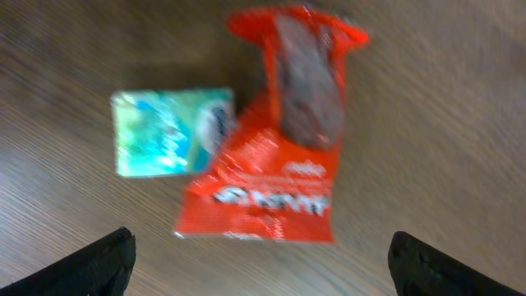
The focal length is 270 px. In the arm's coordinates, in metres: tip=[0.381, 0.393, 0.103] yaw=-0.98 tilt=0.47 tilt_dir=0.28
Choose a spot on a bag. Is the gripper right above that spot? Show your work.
Bag: at (260, 197)
Going straight down, the gripper lands at: (244, 207)
Offset right in the image ≈ 0.010 m
Offset up in the image ≈ 0.006 m
Image right, in the arm's axes = (cos(yaw), sin(yaw)) = (cos(-0.98), sin(-0.98)) = (0.557, -0.830)
Image up, in the arm's axes = (-sin(yaw), cos(yaw)) = (0.830, 0.557)
Move = offset right · image right + offset up · image up = 0.010 · (0.557, -0.830) + 0.006 · (0.830, 0.557) = (0.011, -0.005) m
New position = tip + move = (0.381, 0.393) + (0.011, -0.005) = (0.392, 0.388) m
Length of the move = √(0.011² + (-0.005)²) = 0.012 m
Lined up (within 0.02 m)? 0.012 < 0.02, so yes
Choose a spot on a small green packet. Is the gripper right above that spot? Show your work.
Small green packet: at (174, 123)
Going straight down, the gripper lands at: (244, 207)
Offset right in the image ≈ -0.043 m
Offset up in the image ≈ 0.051 m
Image right, in the arm's axes = (cos(yaw), sin(yaw)) = (cos(-0.98), sin(-0.98)) = (0.557, -0.830)
Image up, in the arm's axes = (-sin(yaw), cos(yaw)) = (0.830, 0.557)
Move = offset right · image right + offset up · image up = -0.043 · (0.557, -0.830) + 0.051 · (0.830, 0.557) = (0.018, 0.064) m
New position = tip + move = (0.381, 0.393) + (0.018, 0.064) = (0.399, 0.457) m
Length of the move = √(0.018² + 0.064²) = 0.066 m
Lined up (within 0.02 m)? 0.066 ≥ 0.02, so no
